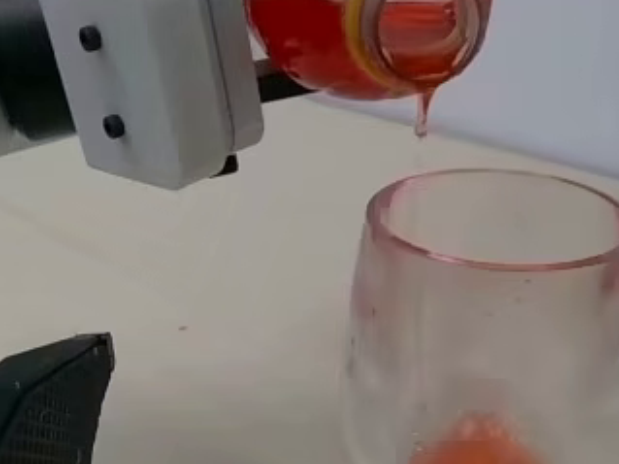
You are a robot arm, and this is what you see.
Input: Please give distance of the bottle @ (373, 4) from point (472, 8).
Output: 0.024 m
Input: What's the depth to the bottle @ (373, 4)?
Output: 0.183 m
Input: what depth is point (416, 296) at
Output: 0.164 m
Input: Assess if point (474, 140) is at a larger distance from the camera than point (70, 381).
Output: yep
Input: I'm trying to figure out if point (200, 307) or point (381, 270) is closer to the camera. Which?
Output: point (381, 270)
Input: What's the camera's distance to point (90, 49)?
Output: 0.177 m
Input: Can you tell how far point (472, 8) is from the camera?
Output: 0.186 m
